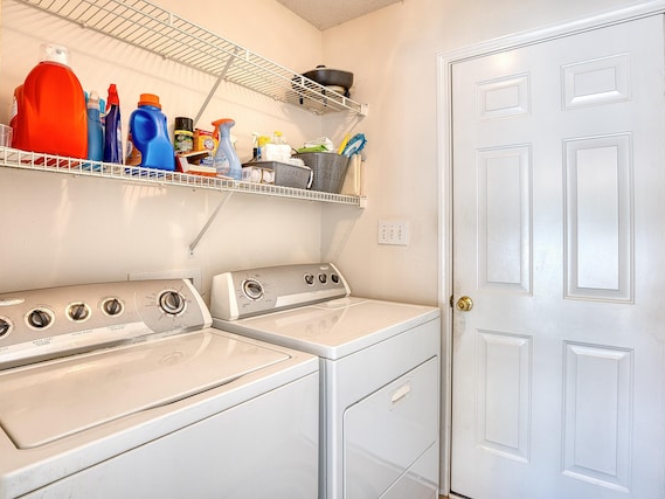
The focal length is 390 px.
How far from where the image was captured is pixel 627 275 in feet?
4.98

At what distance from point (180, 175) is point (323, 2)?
139cm

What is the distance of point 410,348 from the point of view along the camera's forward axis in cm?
157

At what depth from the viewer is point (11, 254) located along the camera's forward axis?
1169 mm

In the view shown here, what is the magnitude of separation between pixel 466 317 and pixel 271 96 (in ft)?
4.84

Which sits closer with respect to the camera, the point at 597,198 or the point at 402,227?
the point at 597,198

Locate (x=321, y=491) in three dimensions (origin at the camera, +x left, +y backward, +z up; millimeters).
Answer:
(31, -1161, -722)

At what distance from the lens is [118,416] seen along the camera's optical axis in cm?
74

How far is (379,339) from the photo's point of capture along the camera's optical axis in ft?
4.46

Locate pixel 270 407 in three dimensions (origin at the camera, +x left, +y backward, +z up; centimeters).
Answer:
(15, -96, -39)

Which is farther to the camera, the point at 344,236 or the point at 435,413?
the point at 344,236

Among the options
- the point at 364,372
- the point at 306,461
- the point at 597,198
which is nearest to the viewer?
the point at 306,461

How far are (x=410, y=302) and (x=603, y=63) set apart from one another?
130 cm

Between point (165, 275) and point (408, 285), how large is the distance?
1163 mm

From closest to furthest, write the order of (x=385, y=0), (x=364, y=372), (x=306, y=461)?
1. (x=306, y=461)
2. (x=364, y=372)
3. (x=385, y=0)

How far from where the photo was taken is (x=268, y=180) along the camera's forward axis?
1597mm

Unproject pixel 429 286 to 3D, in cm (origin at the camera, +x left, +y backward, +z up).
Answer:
(-49, -195, -19)

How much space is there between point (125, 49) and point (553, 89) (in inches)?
67.2

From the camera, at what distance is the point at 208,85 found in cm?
170

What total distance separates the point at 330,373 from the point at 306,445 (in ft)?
0.66

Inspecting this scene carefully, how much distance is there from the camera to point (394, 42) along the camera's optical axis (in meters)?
2.06

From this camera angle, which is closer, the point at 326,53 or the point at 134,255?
the point at 134,255

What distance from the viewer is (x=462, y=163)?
187cm
